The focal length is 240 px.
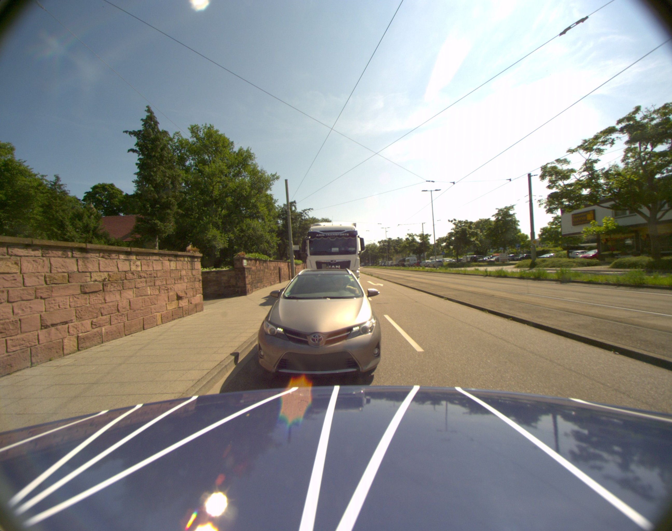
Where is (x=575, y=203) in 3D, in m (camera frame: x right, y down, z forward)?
(20.56, -5.57, 20.40)

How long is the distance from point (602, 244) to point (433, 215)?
1938 cm

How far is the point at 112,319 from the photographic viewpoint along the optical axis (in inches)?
192

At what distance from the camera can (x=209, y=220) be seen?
23563 mm

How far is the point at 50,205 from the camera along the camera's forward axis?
80.9 feet

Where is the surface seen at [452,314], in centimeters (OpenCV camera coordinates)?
(364, 147, 743)

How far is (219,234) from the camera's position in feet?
77.6

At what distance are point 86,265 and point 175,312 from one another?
106 inches

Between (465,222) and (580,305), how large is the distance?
39884 mm

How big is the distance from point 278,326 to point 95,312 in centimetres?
406

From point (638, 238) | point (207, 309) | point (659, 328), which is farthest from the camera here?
point (638, 238)

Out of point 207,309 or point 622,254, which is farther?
point 622,254

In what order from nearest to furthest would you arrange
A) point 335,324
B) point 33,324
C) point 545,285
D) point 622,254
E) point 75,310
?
point 335,324 < point 33,324 < point 75,310 < point 545,285 < point 622,254

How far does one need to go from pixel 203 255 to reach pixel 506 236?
52752mm

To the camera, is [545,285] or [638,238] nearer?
[545,285]

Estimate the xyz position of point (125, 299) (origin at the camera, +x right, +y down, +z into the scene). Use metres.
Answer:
(-4.66, 0.69, 5.20)

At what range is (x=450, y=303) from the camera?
363 inches

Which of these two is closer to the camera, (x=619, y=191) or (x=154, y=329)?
(x=154, y=329)

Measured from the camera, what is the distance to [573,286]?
10.8 metres

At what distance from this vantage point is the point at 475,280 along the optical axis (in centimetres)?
1679

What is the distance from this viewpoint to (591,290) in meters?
9.75

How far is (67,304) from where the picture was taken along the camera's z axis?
409 cm

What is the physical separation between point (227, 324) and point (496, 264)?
142 ft
